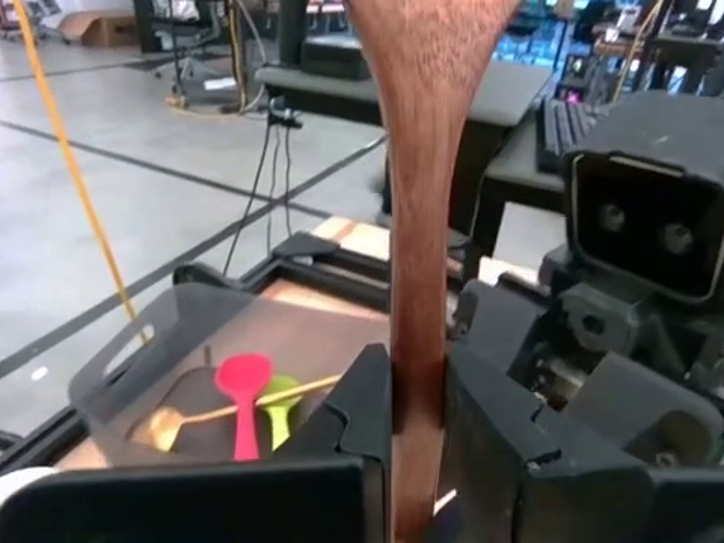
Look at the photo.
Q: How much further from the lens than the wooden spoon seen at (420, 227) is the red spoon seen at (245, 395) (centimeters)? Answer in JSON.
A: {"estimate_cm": 24.7}
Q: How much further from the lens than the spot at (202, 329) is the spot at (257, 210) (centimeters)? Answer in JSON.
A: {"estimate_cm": 221.4}
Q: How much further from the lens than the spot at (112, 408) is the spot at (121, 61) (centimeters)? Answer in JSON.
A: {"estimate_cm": 495.2}
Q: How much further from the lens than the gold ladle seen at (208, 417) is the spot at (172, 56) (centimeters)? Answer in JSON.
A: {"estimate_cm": 452.1}
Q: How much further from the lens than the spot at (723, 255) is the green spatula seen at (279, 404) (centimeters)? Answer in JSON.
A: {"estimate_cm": 22.4}
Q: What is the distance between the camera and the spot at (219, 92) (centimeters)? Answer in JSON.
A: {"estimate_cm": 422.9}
